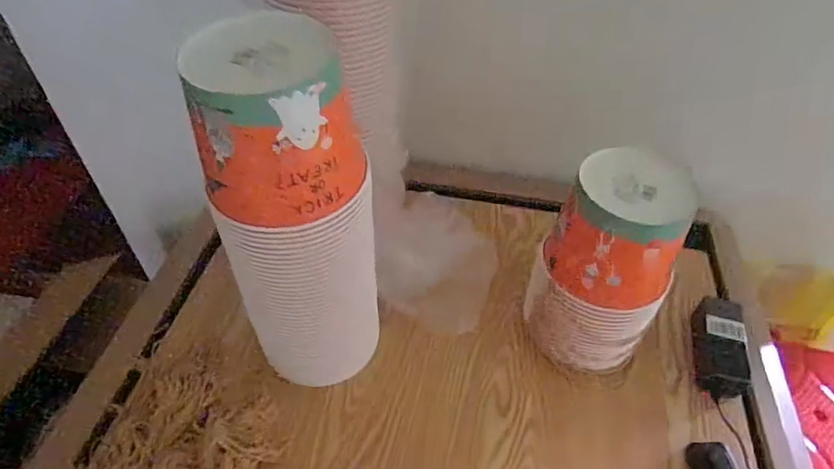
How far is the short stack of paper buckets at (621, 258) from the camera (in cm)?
66.2
